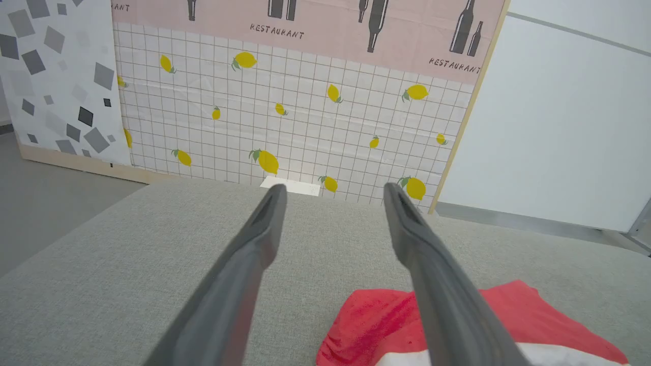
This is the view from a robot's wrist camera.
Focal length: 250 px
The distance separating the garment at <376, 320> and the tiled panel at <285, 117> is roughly 78.8 cm.
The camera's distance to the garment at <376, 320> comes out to 20.6 cm.
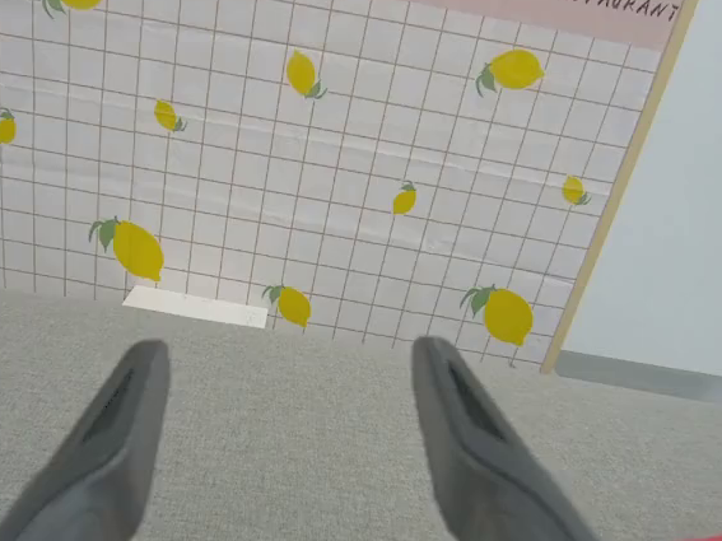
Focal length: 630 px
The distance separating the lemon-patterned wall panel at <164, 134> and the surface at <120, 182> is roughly 10.2 cm.
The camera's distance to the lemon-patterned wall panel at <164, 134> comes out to 87.2 cm.
